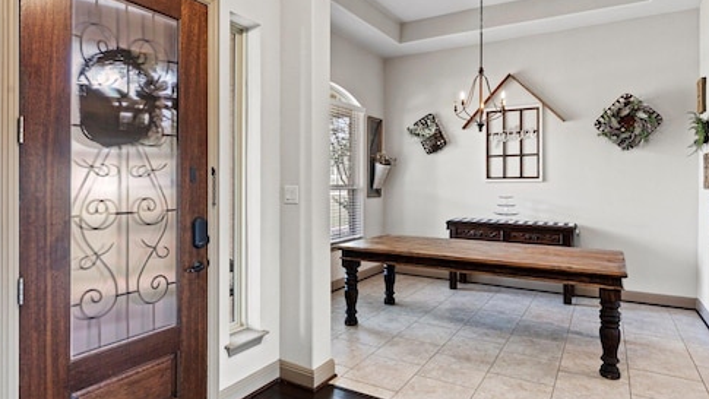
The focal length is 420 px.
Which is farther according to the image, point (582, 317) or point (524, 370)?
point (582, 317)

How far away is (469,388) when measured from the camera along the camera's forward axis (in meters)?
2.74

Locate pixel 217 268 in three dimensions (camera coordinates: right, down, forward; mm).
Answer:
(-761, 380, 2407)

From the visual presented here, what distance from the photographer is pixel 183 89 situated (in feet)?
7.18

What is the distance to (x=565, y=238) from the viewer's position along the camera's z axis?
14.8 ft

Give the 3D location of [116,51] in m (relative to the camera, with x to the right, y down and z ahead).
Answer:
(-1.07, -0.67, 1.93)

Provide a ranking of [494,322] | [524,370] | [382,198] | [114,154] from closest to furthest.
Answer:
[114,154]
[524,370]
[494,322]
[382,198]

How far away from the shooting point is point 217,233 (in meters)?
2.40

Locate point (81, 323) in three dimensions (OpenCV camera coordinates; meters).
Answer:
(-1.16, 0.52, 1.86)

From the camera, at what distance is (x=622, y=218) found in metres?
4.56

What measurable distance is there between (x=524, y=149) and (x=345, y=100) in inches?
89.7

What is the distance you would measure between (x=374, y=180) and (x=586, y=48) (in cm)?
297

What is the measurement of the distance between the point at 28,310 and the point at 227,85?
55.3 inches

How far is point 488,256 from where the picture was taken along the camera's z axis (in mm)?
3348

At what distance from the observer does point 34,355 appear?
171 cm

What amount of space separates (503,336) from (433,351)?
704mm

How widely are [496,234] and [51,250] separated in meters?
4.23

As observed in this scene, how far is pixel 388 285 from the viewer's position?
4.55 meters

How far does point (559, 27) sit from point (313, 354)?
4360 millimetres

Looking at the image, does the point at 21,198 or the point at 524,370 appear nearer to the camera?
the point at 21,198

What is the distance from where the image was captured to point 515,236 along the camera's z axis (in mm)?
4752

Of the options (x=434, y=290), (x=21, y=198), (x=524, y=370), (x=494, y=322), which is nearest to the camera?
(x=21, y=198)

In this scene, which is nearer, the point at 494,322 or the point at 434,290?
the point at 494,322
